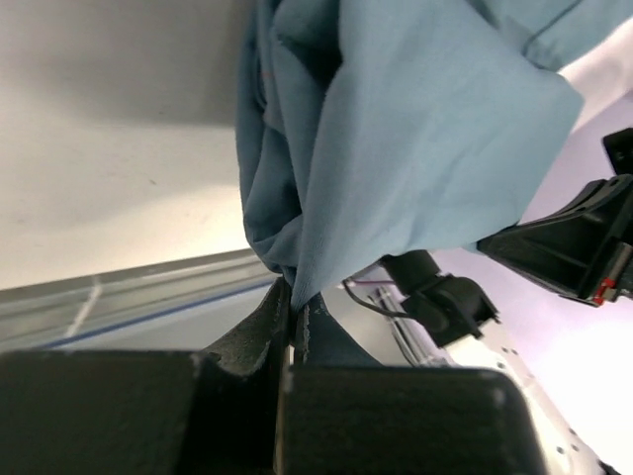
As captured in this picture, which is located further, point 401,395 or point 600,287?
point 600,287

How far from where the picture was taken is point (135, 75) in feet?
0.401

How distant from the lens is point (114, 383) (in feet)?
0.106

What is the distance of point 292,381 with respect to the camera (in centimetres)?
3.2

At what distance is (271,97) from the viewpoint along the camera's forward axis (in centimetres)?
12.9

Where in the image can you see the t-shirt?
[425, 148]

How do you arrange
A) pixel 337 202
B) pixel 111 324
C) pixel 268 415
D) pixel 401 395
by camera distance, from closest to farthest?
1. pixel 401 395
2. pixel 268 415
3. pixel 337 202
4. pixel 111 324

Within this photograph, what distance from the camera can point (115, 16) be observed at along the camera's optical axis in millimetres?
104

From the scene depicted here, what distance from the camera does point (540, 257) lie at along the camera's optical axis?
0.306m

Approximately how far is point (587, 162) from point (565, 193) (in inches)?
2.22

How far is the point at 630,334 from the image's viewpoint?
0.613m

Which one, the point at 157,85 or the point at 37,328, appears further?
the point at 37,328

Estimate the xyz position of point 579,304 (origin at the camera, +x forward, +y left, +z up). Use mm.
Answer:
(654, -451, -110)

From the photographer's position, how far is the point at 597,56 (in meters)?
0.341

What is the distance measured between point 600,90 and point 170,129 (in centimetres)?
51.1

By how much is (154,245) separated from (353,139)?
0.488 feet

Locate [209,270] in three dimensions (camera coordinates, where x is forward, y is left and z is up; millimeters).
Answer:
(288, 79, -23)

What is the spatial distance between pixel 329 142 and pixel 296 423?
0.319 ft
